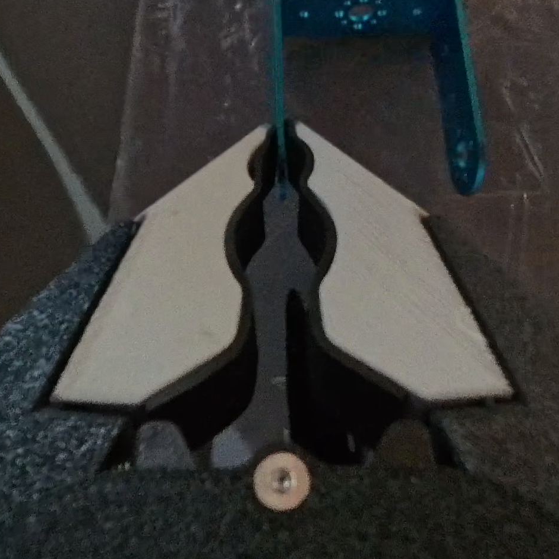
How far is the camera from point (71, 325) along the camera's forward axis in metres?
0.077

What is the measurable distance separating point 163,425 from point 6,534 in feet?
0.059

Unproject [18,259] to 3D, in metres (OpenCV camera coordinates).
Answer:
(-0.089, -0.009, 0.166)

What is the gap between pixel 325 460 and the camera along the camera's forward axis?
166mm

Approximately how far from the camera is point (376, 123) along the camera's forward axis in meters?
0.156

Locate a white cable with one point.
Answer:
[13,87]

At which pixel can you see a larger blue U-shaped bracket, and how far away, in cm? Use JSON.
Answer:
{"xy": [371, 16], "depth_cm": 14.1}

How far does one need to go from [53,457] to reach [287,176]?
8.8 centimetres

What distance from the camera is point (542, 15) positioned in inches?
5.90

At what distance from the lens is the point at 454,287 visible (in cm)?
8.2

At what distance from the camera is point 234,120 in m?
0.158

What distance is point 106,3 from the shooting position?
6.16 inches

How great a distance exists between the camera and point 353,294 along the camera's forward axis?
81 mm

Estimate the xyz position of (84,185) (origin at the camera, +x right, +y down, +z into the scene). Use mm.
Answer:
(-67, -34, 163)
